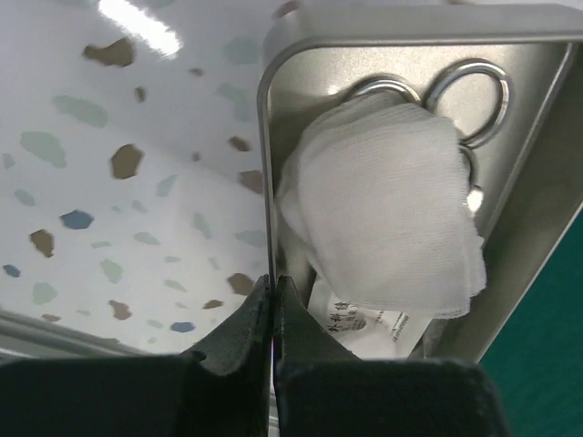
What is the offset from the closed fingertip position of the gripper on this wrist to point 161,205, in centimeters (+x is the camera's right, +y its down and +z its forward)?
(-6.0, -3.3, 3.0)

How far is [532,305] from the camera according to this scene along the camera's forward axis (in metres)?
0.259

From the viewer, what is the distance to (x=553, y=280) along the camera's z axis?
0.797 ft

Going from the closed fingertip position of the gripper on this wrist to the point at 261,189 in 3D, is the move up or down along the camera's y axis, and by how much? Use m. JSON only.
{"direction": "up", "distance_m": 0.040}

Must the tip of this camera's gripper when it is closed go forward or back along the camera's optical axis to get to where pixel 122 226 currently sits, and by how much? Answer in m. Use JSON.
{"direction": "forward", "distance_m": 0.036}

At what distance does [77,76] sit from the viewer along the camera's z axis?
13.8cm

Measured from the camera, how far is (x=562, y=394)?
0.358 metres

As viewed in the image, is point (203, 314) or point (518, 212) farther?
point (203, 314)

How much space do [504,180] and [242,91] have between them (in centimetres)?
11.2

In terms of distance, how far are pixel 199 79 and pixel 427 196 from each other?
0.334 ft

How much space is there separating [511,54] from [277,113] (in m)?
0.072

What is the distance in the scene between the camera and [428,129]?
0.095 m

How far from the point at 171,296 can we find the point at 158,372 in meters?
0.200

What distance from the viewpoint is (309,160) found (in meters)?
0.097

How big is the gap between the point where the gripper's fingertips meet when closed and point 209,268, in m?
0.074

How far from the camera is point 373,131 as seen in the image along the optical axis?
0.094 m

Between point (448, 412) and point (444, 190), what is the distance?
79 mm

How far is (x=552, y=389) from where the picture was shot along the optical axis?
34.9 cm

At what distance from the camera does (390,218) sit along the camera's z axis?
0.101 metres

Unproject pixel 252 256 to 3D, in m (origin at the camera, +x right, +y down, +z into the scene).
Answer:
(-0.026, 0.020, 0.205)

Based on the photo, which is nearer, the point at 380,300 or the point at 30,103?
the point at 380,300

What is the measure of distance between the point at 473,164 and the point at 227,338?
0.342ft

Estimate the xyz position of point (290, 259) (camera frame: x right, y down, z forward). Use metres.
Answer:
(-0.003, 0.015, 0.141)

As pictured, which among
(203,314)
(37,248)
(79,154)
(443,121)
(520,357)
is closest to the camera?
(443,121)

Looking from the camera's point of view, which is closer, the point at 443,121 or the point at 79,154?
the point at 443,121

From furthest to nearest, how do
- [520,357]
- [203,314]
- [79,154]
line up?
[520,357] → [203,314] → [79,154]

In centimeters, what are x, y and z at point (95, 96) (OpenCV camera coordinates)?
(-8.2, -5.1, 14.3)
